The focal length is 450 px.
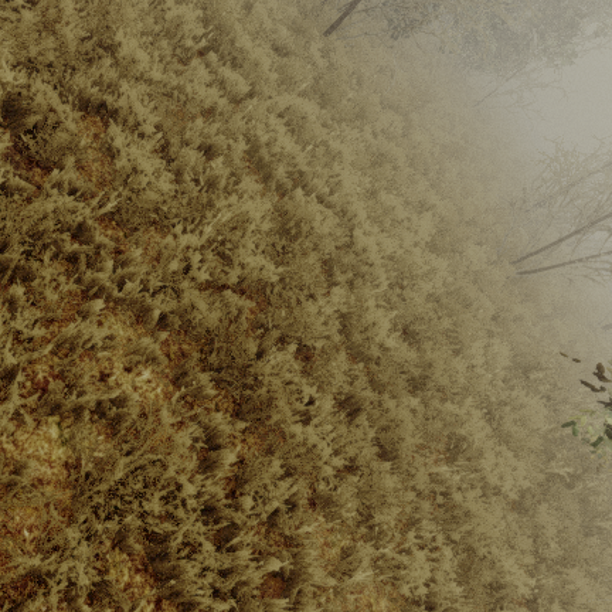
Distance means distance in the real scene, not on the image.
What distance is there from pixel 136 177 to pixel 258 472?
8.53 ft

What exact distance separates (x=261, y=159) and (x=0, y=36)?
3.08 m

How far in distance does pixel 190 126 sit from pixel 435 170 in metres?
8.51

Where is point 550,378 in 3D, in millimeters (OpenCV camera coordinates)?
(4420, 1282, 8441)

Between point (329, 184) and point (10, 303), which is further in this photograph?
point (329, 184)

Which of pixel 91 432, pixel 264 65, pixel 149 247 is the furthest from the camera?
pixel 264 65

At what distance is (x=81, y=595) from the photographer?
2500 millimetres

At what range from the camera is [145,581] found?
2.98 meters

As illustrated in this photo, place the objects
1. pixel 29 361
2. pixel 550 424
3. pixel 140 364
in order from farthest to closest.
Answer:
pixel 550 424 > pixel 140 364 > pixel 29 361

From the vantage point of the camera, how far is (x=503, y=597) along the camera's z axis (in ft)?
17.6

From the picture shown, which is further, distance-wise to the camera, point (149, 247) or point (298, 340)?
point (298, 340)

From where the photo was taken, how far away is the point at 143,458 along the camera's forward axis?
10.0ft

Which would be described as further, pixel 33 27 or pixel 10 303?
pixel 33 27

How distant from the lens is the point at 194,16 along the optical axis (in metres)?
5.35

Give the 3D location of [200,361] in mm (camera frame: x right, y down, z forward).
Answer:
(-927, 473, 3997)

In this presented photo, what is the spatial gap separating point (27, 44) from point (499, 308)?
8884 millimetres

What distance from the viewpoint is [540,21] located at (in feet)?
57.2

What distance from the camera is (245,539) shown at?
10.6 feet

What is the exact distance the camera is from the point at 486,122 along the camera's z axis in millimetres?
22050

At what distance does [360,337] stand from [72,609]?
147 inches

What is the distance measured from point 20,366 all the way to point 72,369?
0.48m

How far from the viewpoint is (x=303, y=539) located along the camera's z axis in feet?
13.1

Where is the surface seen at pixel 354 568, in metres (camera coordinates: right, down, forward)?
(0.41, 2.20, 4.03)
